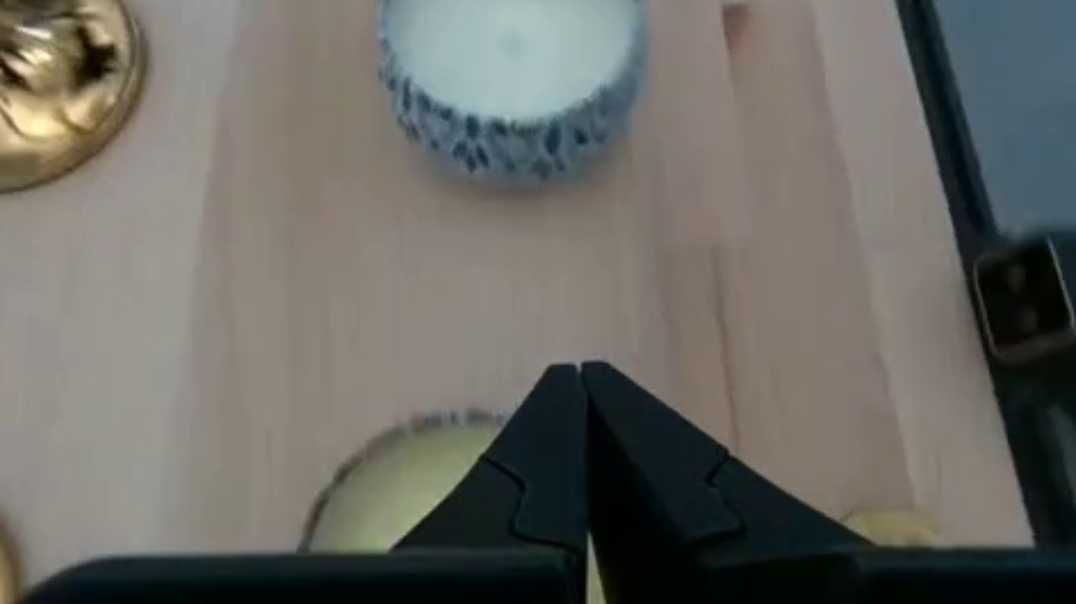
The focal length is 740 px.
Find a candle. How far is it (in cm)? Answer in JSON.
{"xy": [514, 33], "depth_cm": 16.7}
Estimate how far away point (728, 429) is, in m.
0.305
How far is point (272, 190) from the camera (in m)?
0.185
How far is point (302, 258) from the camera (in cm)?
17.8
